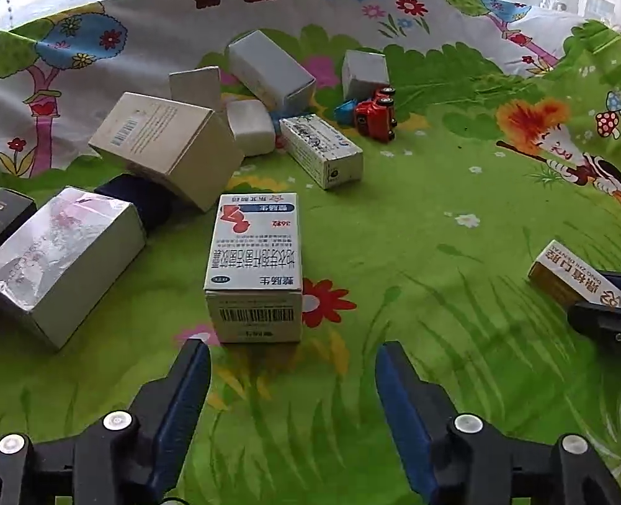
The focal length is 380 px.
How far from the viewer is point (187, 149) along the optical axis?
0.207m

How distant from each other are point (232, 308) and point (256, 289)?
1.6 centimetres

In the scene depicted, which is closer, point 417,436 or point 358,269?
point 417,436

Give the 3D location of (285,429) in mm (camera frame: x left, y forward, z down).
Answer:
(10, 148, 74)

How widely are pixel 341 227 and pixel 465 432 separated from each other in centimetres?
17.8

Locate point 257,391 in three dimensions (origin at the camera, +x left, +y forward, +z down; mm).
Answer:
(23, 160, 62)

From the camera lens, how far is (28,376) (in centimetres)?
15.3

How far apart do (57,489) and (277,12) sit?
1.449ft

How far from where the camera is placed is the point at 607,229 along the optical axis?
24.8cm

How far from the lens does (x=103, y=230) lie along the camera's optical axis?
183mm

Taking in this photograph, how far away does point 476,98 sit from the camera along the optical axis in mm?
381

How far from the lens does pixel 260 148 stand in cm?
29.3

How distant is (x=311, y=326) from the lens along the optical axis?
18.6 centimetres

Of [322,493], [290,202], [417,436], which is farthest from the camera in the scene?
[290,202]

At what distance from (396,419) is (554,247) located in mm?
180

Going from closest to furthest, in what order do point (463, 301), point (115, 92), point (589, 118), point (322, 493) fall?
point (322, 493) → point (463, 301) → point (115, 92) → point (589, 118)

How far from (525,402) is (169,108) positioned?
265mm

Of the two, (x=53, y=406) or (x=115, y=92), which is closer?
(x=53, y=406)

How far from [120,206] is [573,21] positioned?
595 millimetres

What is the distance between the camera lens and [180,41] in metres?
0.335

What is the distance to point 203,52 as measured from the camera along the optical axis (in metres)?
0.343

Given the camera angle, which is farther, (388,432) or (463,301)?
(463,301)

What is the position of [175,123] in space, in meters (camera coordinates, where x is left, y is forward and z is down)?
(0.083, 0.217, -0.080)
